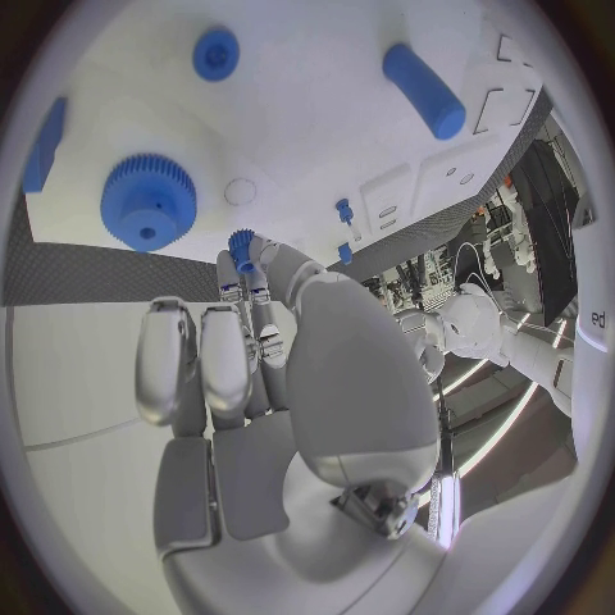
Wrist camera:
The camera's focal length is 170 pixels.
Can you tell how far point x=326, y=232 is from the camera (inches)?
8.6
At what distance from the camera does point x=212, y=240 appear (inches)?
6.0
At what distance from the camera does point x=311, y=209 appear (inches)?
6.5
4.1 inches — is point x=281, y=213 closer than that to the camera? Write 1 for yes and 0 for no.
0
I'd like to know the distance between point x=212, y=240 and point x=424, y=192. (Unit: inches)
10.1
